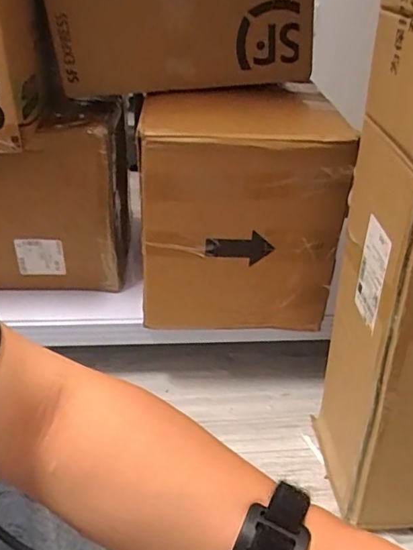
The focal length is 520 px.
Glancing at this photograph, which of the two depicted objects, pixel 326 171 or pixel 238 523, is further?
pixel 326 171

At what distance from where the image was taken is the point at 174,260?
0.80 metres

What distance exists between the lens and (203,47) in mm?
857

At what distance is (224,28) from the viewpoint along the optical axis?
799 millimetres

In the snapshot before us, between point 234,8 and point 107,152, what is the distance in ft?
0.95

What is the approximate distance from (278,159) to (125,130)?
1.104ft

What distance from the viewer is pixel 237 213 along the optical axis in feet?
2.46

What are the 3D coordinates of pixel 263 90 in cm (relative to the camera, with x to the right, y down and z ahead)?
(9.3, -30.2, 83.5)

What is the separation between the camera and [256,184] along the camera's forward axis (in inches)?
28.41

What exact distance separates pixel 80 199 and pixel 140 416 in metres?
0.62

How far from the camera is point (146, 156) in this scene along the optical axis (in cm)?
71.1

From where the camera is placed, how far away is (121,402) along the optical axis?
29.8cm

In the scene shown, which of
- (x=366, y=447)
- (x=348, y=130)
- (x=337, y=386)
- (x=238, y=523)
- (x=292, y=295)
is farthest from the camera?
(x=337, y=386)

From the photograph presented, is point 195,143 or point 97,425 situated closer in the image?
point 97,425

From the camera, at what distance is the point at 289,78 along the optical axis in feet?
2.87

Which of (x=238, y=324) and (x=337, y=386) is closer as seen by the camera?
(x=238, y=324)

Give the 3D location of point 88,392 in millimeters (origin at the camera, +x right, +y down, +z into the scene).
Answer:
(-68, 68, 300)

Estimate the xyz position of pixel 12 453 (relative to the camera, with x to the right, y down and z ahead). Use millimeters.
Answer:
(-104, 96, 281)

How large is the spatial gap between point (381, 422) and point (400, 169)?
1.012 ft

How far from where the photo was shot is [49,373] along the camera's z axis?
0.30m

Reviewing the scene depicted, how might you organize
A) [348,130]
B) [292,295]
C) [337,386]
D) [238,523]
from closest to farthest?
[238,523], [348,130], [292,295], [337,386]

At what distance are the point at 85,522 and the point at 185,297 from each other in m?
0.56

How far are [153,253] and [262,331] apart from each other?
0.24 metres
